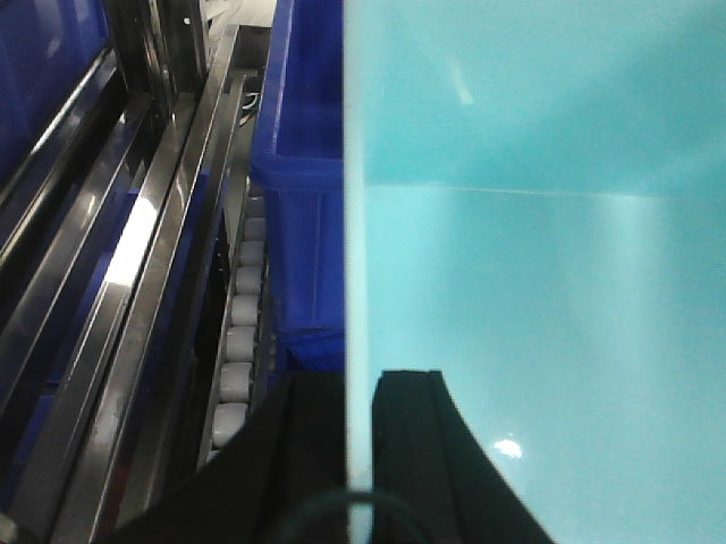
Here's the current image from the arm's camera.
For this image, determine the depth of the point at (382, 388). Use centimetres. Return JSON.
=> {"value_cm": 10.3}
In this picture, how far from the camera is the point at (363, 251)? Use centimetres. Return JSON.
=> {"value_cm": 12.4}
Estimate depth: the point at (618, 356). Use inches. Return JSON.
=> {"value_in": 8.3}
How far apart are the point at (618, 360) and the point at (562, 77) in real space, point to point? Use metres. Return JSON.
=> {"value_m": 0.115}
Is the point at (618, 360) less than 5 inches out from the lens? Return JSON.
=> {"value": false}
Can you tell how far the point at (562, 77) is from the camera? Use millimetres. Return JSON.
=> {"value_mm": 230}
